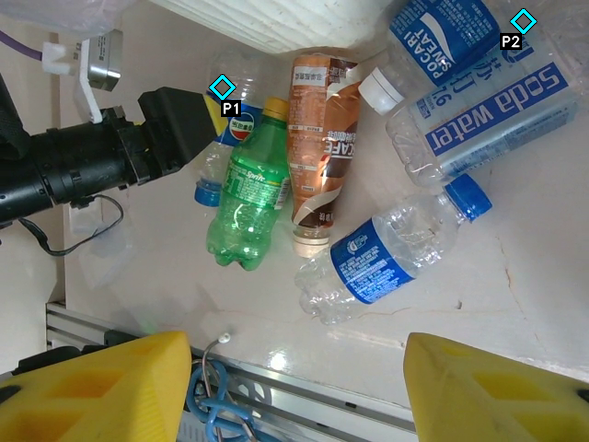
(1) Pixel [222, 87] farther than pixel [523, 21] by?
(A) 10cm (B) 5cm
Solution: A
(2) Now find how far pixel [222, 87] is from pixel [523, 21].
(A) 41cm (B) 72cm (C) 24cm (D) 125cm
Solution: C
